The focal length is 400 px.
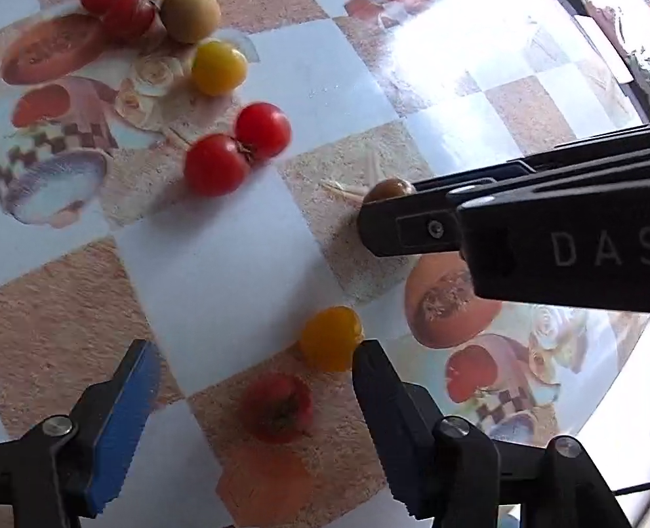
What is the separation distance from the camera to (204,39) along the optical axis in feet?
0.480

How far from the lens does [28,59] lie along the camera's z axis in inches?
4.93

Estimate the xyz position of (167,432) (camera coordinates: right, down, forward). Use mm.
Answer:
(-49, 56, 117)

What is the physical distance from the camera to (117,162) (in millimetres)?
131

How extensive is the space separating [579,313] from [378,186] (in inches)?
5.16

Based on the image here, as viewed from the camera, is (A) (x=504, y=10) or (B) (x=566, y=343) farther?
(A) (x=504, y=10)

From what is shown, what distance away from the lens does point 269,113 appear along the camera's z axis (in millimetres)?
135

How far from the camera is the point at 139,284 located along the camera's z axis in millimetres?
125

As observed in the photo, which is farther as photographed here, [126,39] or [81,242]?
[126,39]

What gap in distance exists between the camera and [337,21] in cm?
17.8

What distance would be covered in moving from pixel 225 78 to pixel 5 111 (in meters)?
0.095

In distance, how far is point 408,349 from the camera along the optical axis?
149mm

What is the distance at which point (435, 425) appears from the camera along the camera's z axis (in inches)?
3.16

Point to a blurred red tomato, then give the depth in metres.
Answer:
(276, 406), 0.121 metres

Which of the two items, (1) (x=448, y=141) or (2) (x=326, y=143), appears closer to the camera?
(2) (x=326, y=143)

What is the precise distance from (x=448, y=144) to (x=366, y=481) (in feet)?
0.485

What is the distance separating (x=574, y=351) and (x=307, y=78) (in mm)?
184

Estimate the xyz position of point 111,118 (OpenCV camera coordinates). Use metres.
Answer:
(-0.081, -0.056, 0.133)
